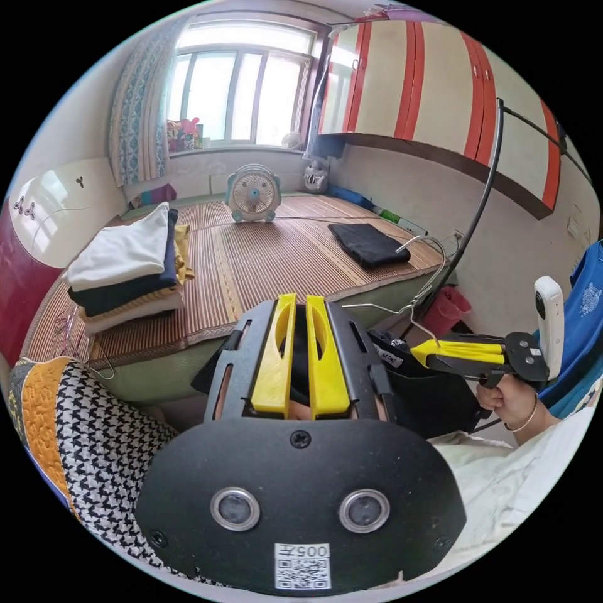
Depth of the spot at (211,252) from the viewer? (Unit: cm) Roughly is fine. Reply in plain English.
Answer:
The distance between the lens and the spot at (211,252) is 74 centimeters.
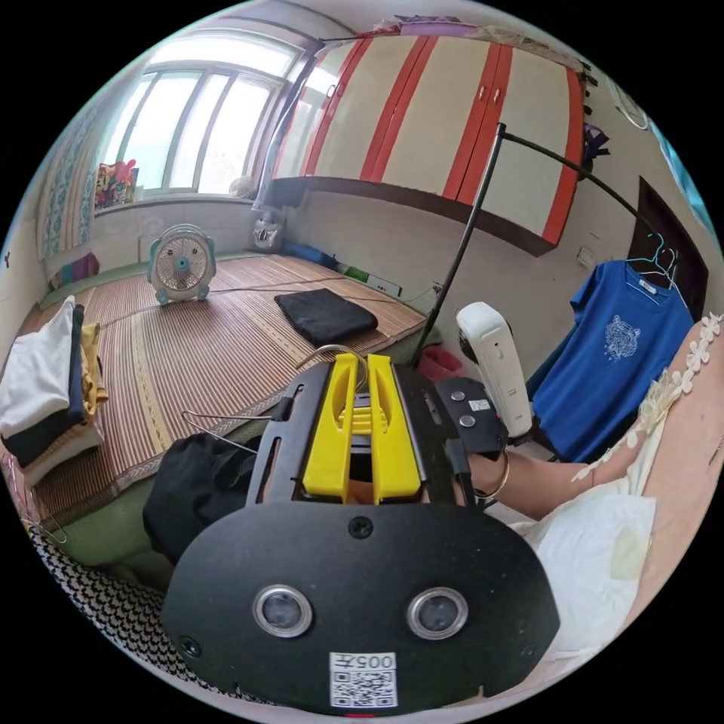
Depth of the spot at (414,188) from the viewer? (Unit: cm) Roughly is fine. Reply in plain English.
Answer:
The distance between the lens and the spot at (414,188) is 94 centimeters.
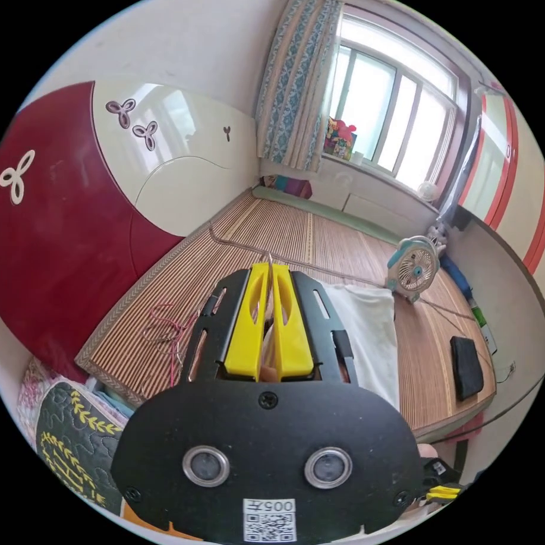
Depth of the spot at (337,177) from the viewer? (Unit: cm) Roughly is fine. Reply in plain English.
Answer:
The distance between the lens and the spot at (337,177) is 161 centimeters.
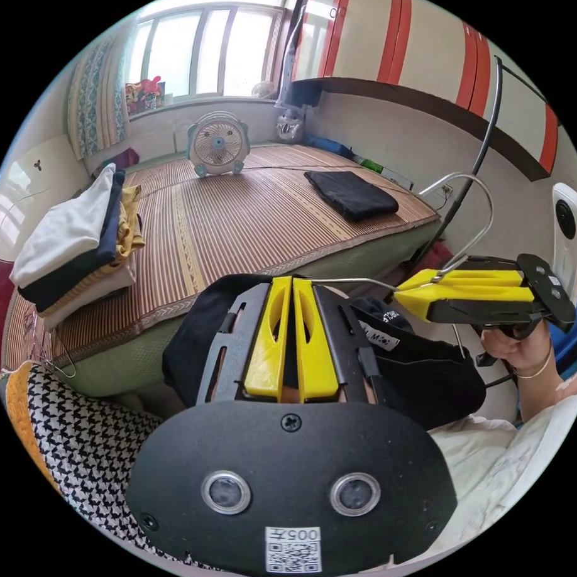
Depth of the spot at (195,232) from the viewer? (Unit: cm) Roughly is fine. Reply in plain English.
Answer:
The distance between the lens and the spot at (195,232) is 53 centimeters.
